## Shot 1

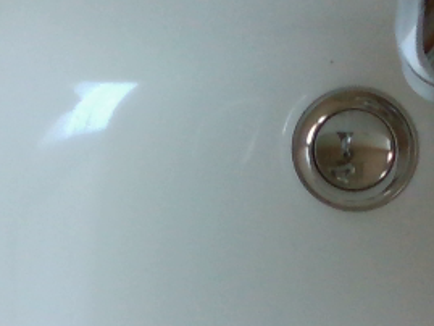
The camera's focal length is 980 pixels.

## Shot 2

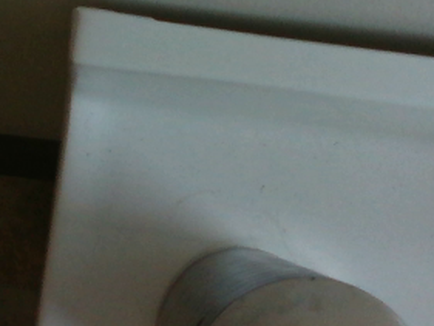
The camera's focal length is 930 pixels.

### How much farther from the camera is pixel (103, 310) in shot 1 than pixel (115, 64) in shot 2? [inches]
5.0

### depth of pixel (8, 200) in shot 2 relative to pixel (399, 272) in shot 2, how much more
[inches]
31.5

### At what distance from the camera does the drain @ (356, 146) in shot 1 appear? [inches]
17.4

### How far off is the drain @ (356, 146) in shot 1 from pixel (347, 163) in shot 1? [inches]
0.3

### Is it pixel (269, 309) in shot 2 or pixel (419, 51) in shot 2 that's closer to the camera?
pixel (269, 309) in shot 2

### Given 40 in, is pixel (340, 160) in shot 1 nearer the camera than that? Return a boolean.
True

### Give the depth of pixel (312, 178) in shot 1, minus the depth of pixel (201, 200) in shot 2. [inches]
3.1

